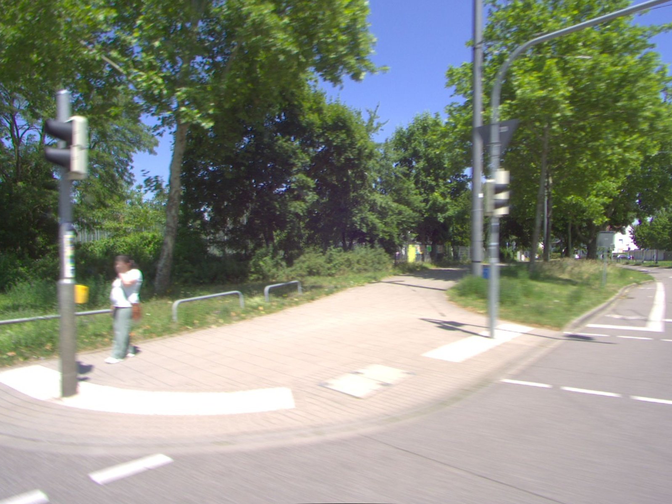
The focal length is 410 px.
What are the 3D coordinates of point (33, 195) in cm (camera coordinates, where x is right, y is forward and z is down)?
(-1571, 2176, -283)

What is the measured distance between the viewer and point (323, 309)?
405 inches

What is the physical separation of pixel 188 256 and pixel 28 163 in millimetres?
11332

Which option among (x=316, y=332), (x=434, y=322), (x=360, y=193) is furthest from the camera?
(x=360, y=193)

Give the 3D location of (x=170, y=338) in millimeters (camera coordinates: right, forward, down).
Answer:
(-2856, 7169, 1443)

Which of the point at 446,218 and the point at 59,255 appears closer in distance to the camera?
the point at 59,255

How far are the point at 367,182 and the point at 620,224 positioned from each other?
3853 cm

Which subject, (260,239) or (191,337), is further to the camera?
(260,239)

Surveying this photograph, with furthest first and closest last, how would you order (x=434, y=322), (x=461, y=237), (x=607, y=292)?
1. (x=461, y=237)
2. (x=607, y=292)
3. (x=434, y=322)

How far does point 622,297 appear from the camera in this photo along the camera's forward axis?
16.4m

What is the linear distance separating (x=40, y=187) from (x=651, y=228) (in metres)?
69.2

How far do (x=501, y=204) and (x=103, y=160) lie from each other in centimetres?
2408

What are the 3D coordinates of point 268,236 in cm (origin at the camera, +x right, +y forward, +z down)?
(-359, 2193, -79)

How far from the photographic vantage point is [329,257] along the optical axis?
19.2 m

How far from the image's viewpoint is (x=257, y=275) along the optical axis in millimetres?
17110

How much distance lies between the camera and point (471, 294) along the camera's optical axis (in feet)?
39.3

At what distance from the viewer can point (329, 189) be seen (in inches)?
916

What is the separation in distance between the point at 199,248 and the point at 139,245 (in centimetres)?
343

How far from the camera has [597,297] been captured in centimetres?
1423

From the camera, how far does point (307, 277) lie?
692 inches

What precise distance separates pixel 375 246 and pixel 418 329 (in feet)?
48.2

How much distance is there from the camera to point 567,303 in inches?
467

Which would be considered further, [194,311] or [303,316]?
[303,316]
